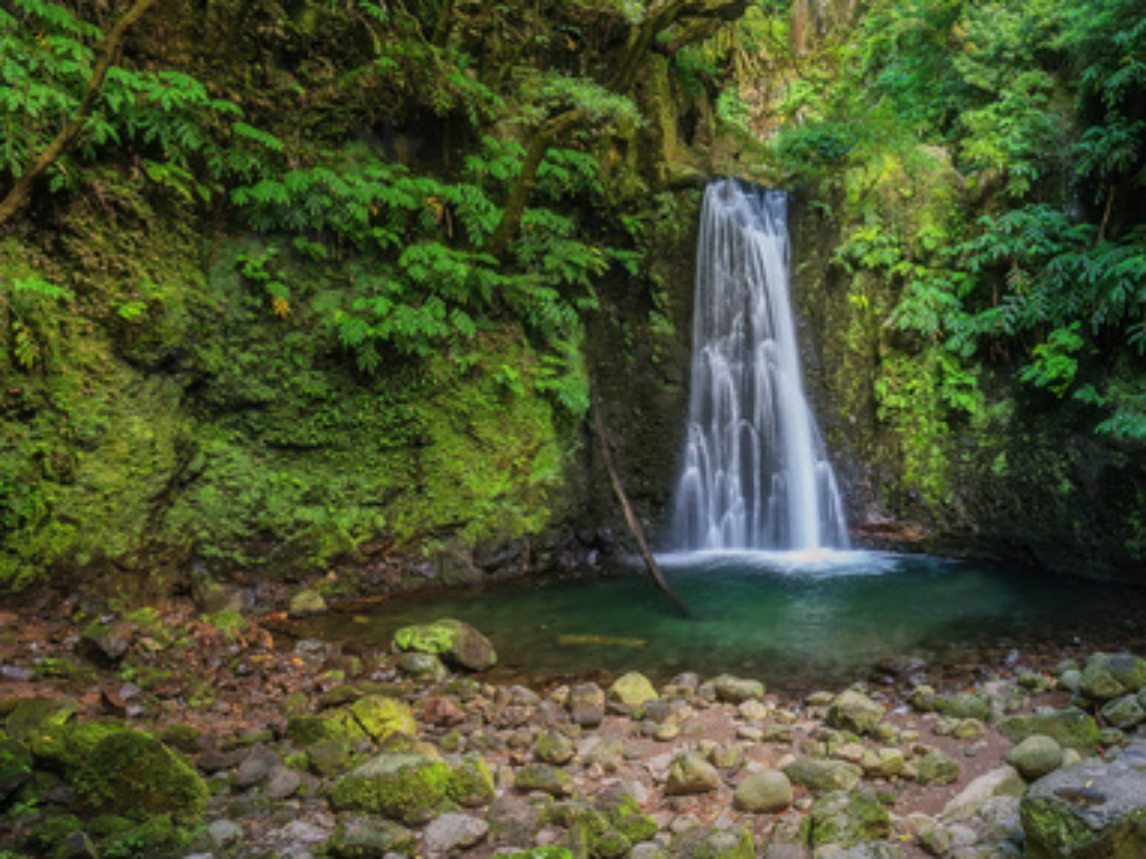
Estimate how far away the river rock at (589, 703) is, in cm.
437.9
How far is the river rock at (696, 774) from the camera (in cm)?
339.8
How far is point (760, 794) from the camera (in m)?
3.255
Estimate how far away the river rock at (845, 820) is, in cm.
298.0
